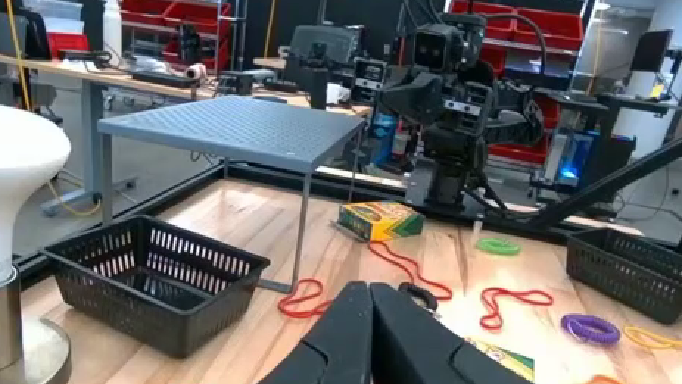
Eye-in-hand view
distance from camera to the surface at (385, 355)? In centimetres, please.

8.2 cm.

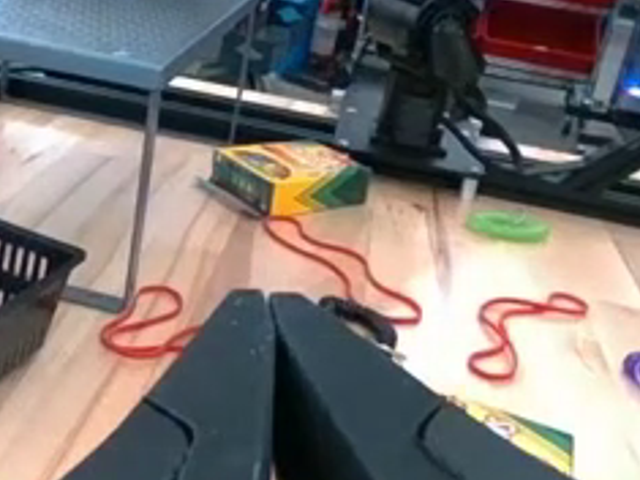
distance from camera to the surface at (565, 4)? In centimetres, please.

386.9 cm.

